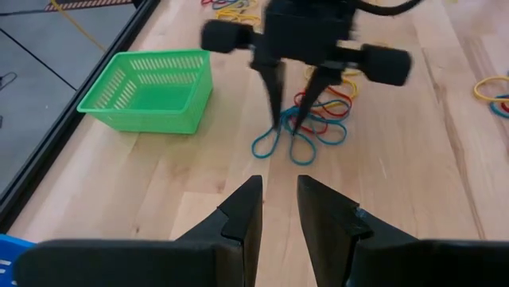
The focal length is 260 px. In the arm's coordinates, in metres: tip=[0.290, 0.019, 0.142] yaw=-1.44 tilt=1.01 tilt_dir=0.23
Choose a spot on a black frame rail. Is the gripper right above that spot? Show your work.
Black frame rail: at (20, 190)
Going straight down, the gripper lands at: (295, 269)
Error right in the image ≈ -0.325 m
Error up in the image ≈ 0.095 m
Image right, in the arm's axes = (cos(yaw), sin(yaw)) = (cos(-1.44), sin(-1.44)) = (0.130, -0.991)
Image up, in the arm's axes = (-sin(yaw), cos(yaw)) = (0.991, 0.130)
Move = error right × image right + error up × image up = -0.325 × (0.130, -0.991) + 0.095 × (0.991, 0.130) = (0.052, 0.334) m
New position = tip + move = (0.290, 0.019) + (0.052, 0.334) = (0.342, 0.353) m
Length of the move = √(0.052² + 0.334²) = 0.338 m
Lined up (within 0.02 m)? 0.338 ≥ 0.02, so no
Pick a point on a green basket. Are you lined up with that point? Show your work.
Green basket: at (149, 92)
Going straight down, the gripper lands at: (295, 269)
Error right in the image ≈ -0.200 m
Error up in the image ≈ 0.252 m
Image right, in the arm's axes = (cos(yaw), sin(yaw)) = (cos(-1.44), sin(-1.44)) = (0.130, -0.991)
Image up, in the arm's axes = (-sin(yaw), cos(yaw)) = (0.991, 0.130)
Move = error right × image right + error up × image up = -0.200 × (0.130, -0.991) + 0.252 × (0.991, 0.130) = (0.224, 0.231) m
New position = tip + move = (0.290, 0.019) + (0.224, 0.231) = (0.514, 0.250) m
Length of the move = √(0.224² + 0.231²) = 0.322 m
Lined up (within 0.02 m)? 0.322 ≥ 0.02, so no
